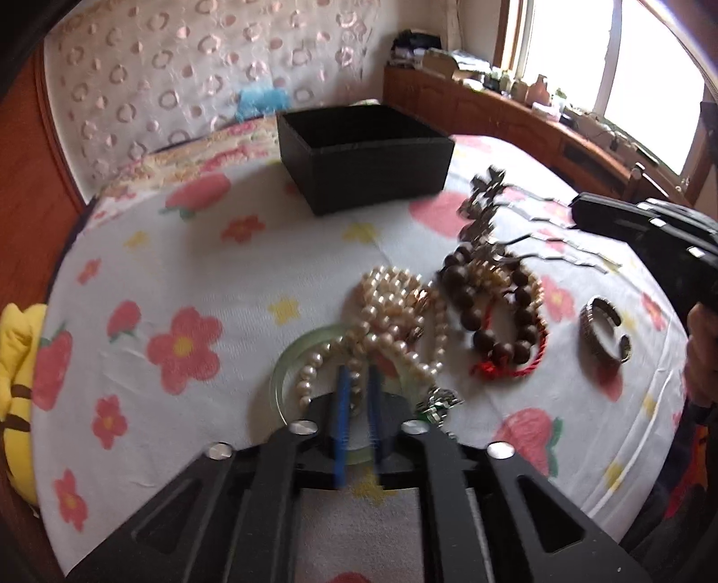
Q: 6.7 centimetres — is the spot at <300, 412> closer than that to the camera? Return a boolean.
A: false
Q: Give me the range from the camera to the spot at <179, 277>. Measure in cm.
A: 16.8 centimetres
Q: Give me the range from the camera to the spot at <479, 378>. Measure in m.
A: 0.137 metres
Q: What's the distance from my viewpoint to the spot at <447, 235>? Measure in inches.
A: 8.0 inches
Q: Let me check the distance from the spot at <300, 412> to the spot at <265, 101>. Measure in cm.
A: 204.7 centimetres
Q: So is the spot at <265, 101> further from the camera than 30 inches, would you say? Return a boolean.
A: true
